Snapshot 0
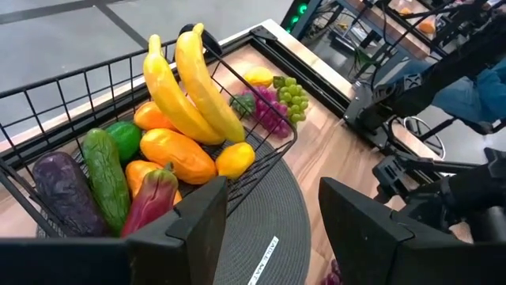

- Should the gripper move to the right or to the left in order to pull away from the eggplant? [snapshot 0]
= right
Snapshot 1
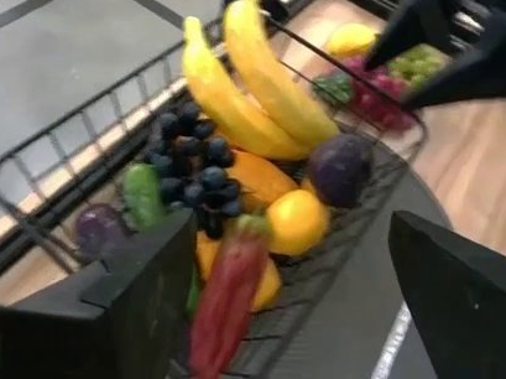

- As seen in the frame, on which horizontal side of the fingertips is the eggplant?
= right
